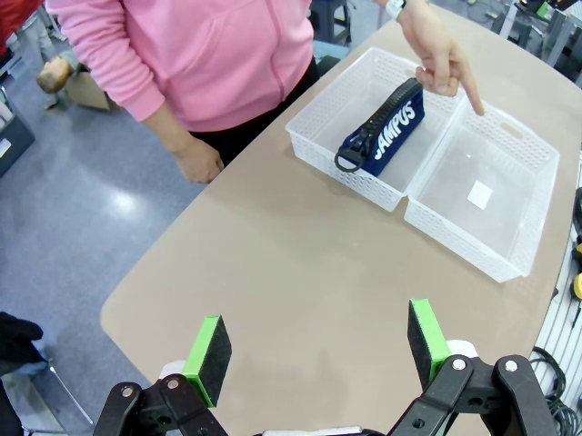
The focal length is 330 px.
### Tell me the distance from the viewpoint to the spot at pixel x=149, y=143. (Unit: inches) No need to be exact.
70 inches

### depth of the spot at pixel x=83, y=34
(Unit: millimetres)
361 millimetres

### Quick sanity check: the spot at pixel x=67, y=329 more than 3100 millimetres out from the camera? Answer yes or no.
no

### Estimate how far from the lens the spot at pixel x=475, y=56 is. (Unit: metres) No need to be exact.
0.69 metres

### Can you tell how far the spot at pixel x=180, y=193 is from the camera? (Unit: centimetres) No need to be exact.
162 centimetres

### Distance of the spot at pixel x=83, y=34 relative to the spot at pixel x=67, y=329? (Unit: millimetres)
1484 millimetres

